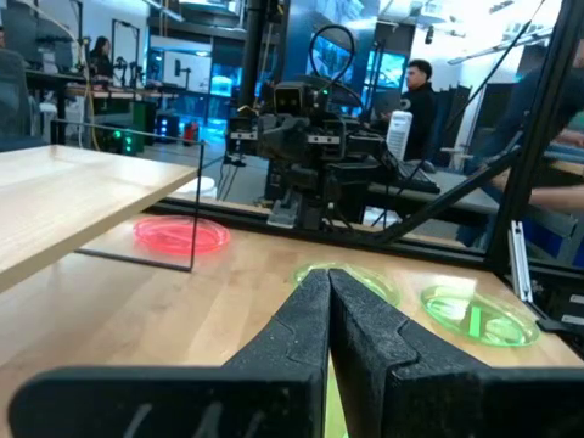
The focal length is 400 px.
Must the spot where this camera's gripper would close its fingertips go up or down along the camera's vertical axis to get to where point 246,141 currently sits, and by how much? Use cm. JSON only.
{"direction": "up", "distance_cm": 14.2}

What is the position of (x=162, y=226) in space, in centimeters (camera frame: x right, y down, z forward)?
(-22.0, 1.4, 66.6)

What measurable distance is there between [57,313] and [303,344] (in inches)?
17.17

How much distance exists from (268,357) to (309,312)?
1.8cm

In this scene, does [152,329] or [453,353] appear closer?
[453,353]

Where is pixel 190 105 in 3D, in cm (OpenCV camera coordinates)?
(-121.4, -135.6, 469.9)

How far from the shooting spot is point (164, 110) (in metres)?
4.75

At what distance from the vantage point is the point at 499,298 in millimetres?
624

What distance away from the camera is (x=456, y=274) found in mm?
699

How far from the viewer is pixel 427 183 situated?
41.61 inches

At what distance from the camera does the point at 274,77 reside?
3.245ft

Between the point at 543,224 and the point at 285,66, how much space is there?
203.2cm

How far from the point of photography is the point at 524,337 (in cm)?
51.3

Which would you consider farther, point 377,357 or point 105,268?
point 105,268

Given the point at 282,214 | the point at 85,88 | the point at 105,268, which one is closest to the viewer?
the point at 105,268

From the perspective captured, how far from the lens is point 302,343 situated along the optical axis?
6.5 centimetres

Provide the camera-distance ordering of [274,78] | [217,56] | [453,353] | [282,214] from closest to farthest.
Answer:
[453,353]
[282,214]
[274,78]
[217,56]

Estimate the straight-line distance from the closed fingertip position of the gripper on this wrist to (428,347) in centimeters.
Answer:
4.8

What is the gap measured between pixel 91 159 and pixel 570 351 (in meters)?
0.64

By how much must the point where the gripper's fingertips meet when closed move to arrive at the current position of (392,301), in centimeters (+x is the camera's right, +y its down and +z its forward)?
(13.2, 9.6, 44.6)

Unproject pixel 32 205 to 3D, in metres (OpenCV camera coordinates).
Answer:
(-0.196, -0.010, 0.293)

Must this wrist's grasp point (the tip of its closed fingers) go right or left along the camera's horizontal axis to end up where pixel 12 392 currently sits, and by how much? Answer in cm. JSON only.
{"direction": "left", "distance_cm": 23.0}

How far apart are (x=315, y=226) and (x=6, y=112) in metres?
2.72

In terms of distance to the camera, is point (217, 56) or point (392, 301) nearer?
point (392, 301)

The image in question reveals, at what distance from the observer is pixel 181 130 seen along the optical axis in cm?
477.2

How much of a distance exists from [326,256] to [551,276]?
17.09 inches

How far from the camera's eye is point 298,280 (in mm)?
578
